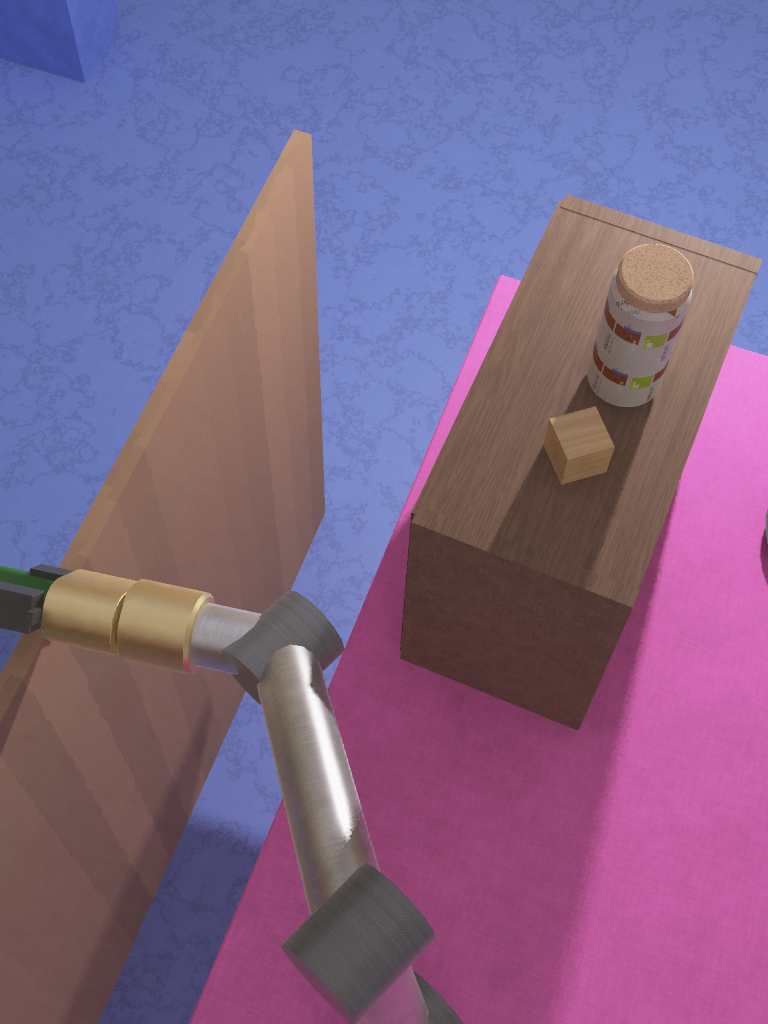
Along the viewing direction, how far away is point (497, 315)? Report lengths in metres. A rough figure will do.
~1.5 m.
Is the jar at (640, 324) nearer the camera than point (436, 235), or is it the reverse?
The jar at (640, 324).
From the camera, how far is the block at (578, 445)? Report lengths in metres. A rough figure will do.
~1.1 m.
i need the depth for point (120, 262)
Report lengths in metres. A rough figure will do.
~2.5 m.
